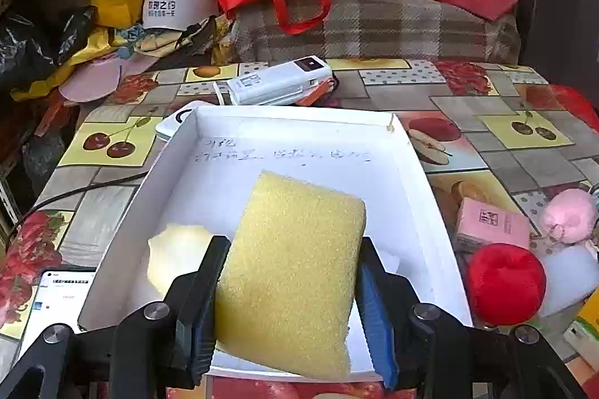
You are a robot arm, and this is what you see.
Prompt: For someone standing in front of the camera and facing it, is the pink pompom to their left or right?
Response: left

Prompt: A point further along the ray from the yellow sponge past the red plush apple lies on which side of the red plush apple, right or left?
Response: right

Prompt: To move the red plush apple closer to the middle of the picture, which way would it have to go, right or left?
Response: left

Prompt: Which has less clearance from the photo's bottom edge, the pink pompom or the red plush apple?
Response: the red plush apple

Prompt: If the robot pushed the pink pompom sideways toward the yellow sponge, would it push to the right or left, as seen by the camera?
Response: left

